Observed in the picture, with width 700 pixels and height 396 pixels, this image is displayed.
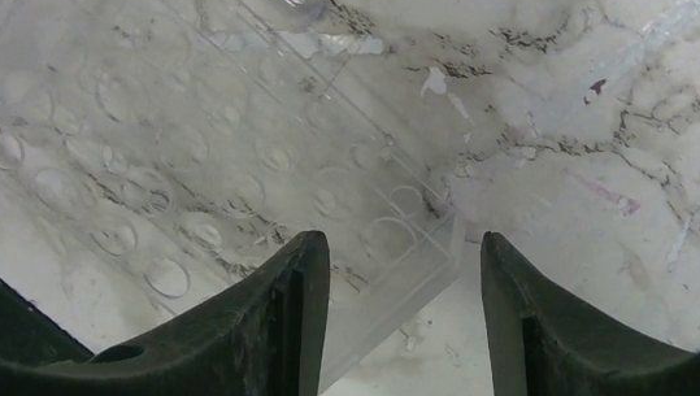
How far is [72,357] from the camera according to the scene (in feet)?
0.795

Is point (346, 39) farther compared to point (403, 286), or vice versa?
point (403, 286)

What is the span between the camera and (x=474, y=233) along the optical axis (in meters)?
0.179

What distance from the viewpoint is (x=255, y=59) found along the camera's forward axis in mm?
172

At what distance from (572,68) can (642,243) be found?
0.199 ft

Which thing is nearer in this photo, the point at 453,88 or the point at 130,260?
the point at 453,88

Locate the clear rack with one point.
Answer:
(170,143)

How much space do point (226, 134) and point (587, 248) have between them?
0.120m

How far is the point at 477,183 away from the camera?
171mm

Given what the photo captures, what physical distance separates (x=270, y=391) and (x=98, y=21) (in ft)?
0.446

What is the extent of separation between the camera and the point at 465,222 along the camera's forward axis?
0.178 m

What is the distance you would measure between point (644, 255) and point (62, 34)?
0.194 m

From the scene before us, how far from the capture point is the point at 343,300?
0.201m

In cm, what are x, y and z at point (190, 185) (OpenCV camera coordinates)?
(-5.2, -0.5, 19.6)

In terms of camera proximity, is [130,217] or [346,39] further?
[130,217]

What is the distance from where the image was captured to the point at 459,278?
18.7cm

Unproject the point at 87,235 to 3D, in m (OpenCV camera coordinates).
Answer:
(-0.092, 0.013, 0.215)

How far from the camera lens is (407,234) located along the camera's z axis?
18.5cm
